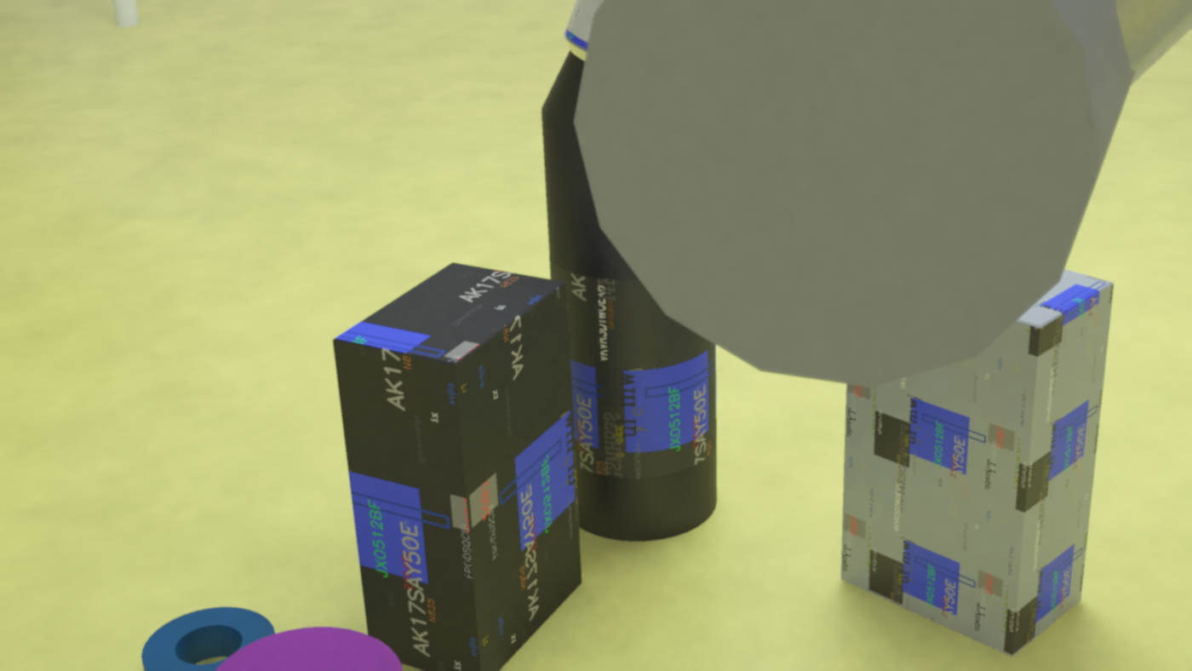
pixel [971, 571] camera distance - 76.5 cm.
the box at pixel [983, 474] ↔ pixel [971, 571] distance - 5.5 cm.
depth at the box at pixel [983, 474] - 74.0 cm.
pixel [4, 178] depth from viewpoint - 148.7 cm.
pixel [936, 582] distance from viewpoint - 78.3 cm.
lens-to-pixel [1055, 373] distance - 71.4 cm.
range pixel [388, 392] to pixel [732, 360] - 40.6 cm.
